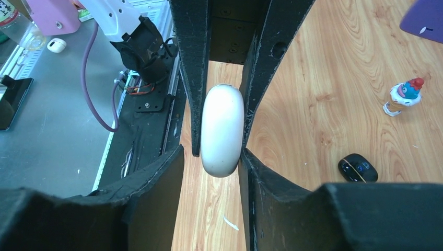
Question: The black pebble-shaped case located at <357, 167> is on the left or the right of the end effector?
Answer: right

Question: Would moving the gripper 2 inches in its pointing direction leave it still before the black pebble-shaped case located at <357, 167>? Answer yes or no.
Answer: yes

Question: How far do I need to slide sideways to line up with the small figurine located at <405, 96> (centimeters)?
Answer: right: 29.5 centimeters

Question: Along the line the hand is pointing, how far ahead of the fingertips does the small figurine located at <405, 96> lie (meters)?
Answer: 0.174 meters

